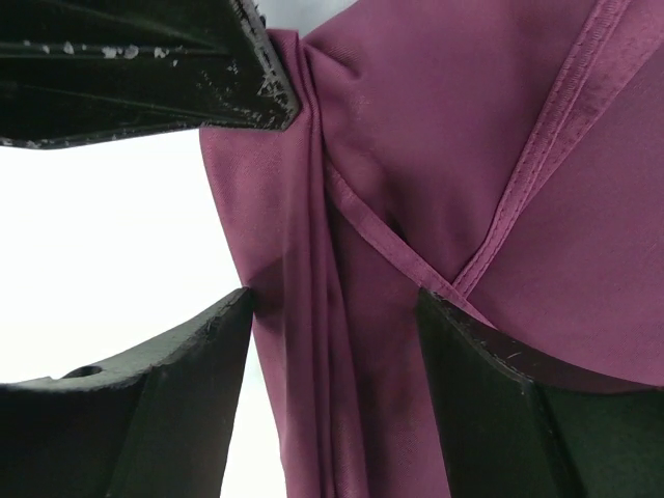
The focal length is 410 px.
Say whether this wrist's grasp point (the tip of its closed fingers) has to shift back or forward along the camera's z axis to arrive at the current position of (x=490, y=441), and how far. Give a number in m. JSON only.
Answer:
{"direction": "back", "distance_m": 0.070}

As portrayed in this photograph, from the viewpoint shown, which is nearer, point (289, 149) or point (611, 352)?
point (289, 149)

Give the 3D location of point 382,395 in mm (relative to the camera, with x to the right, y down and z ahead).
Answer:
(18, 56, 158)

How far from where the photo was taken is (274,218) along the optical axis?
140mm

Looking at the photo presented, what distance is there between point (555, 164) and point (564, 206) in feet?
0.054

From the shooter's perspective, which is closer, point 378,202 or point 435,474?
point 378,202

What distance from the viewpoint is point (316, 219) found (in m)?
0.138

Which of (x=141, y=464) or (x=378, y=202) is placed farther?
(x=378, y=202)

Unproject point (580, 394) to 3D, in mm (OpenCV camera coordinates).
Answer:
(31, 18, 51)

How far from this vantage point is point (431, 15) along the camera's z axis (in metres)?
0.129

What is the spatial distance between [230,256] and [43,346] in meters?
0.101

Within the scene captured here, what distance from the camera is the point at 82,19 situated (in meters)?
0.079

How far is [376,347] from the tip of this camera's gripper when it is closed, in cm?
2.5

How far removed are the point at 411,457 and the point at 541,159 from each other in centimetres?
12.3

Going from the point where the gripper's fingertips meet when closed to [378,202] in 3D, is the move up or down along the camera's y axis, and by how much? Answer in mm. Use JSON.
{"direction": "up", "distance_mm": 34}

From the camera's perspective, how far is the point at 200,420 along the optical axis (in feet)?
0.314

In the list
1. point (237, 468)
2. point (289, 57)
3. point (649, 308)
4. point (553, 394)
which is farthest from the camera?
point (237, 468)

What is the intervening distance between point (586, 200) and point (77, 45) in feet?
0.511

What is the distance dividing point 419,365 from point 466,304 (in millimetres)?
30

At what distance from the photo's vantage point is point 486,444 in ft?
0.271

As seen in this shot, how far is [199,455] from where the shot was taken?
95 mm

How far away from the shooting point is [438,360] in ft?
0.396

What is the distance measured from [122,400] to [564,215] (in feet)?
0.481

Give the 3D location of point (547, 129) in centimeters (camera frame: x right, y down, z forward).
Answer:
(7.1, -4.2, 13.6)

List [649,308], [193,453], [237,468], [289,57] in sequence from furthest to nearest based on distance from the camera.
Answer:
[237,468], [649,308], [289,57], [193,453]

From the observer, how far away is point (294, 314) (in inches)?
5.50

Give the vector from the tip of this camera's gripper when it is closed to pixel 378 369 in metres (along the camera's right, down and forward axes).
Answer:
(0.017, 0.028, 0.006)
